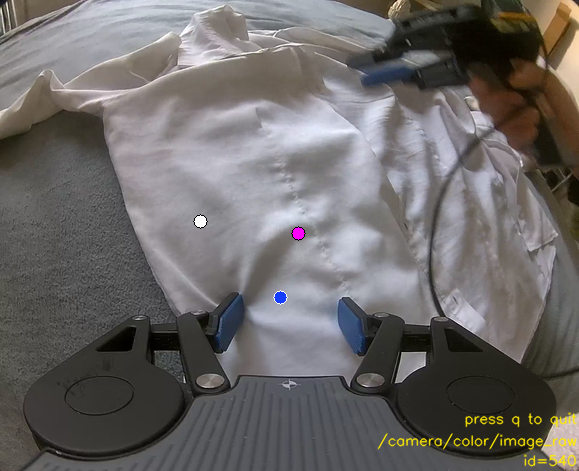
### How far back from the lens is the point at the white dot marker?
16.0 centimeters

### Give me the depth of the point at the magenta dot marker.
17.6 centimeters

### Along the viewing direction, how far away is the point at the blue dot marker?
15.4 centimeters

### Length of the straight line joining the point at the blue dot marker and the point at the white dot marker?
6.7 centimeters

